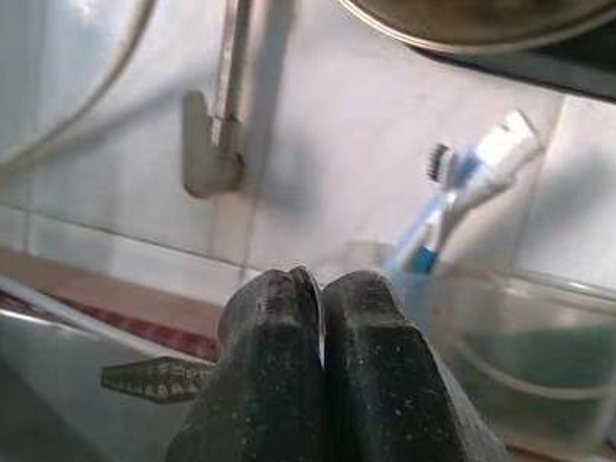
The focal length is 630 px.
Operator: Has the point at (588, 30) got more than 20 inches of space between it and the camera?
A. No
B. Yes
Robot: A
Operator: Out of the point at (584, 354) and the point at (323, 158), which is closer in?
A. the point at (584, 354)
B. the point at (323, 158)
Robot: A
Operator: Tell me the distance from the viewpoint to the point at (548, 306).
A. 8 inches
B. 14 inches
Robot: B
Operator: Estimate the camera's range to the point at (386, 139).
A. 18 inches
B. 34 inches
Robot: A
